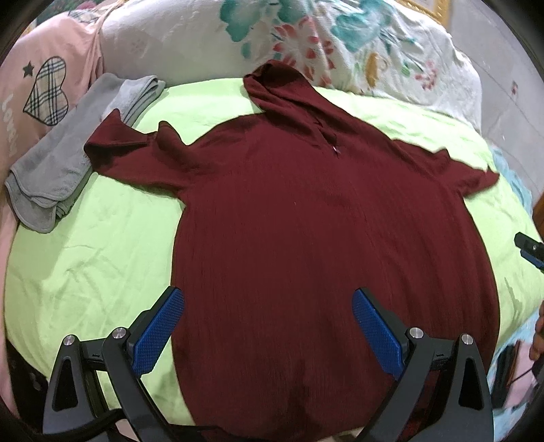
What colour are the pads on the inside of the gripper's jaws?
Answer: Blue
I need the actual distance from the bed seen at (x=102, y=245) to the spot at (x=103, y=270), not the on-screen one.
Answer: 43 mm.
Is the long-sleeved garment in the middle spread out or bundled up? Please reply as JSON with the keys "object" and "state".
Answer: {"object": "long-sleeved garment", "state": "spread out"}
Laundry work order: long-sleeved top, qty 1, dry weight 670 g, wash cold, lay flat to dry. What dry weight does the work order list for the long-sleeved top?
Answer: 670 g
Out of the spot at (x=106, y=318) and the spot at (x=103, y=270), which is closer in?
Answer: The spot at (x=106, y=318).
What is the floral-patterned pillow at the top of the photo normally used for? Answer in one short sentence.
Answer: It is used to support the head while resting or sleeping.
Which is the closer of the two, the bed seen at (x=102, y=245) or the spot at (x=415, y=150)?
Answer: The bed seen at (x=102, y=245).
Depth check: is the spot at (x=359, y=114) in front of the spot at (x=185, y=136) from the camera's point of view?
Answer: No.
